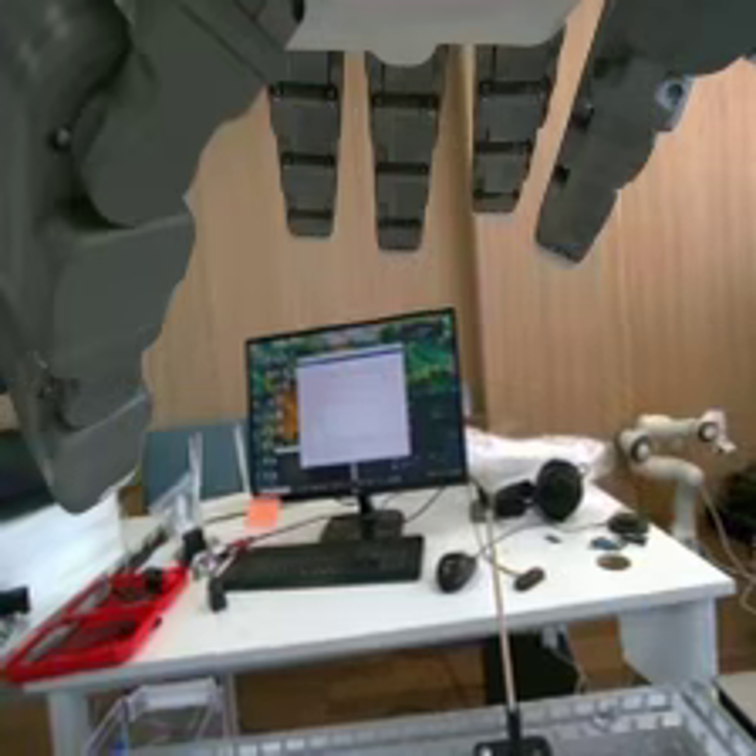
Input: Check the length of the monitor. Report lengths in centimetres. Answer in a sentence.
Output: The object referred to as the monitor is roughly 51.7cm long.
